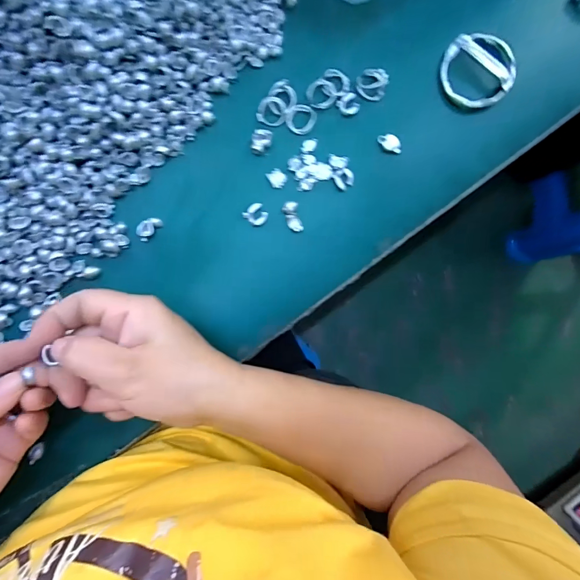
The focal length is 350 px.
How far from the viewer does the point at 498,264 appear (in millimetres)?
1085

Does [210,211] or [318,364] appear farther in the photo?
[318,364]

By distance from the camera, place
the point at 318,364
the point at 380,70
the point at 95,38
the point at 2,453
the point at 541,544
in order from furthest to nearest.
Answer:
the point at 318,364 → the point at 380,70 → the point at 95,38 → the point at 2,453 → the point at 541,544

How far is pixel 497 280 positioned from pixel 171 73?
1.12 metres

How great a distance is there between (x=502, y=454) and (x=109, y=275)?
3.652ft

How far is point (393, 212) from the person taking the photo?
0.29 m

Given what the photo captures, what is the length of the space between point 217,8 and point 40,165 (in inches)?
6.76

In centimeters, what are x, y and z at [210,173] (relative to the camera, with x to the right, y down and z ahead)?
(-6.2, -9.2, 27.5)

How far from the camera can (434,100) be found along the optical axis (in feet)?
0.96

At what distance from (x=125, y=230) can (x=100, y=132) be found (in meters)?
0.07

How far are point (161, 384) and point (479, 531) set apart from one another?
0.18 meters

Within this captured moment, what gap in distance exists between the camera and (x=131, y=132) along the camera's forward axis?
0.26m

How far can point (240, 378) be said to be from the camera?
8.37 inches

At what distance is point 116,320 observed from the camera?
20.0 centimetres

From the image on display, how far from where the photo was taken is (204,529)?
158 mm

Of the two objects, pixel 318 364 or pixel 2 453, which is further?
pixel 318 364

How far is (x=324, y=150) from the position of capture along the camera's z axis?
11.13 inches

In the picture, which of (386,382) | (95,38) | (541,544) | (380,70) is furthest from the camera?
(386,382)

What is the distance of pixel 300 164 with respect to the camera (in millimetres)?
280

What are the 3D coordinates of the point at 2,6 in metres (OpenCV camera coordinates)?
(-0.185, -0.183, 0.225)

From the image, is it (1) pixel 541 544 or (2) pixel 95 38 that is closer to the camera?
(1) pixel 541 544

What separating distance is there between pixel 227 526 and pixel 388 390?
94.8cm

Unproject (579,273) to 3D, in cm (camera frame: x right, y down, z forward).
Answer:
(88.8, -5.2, 107.1)
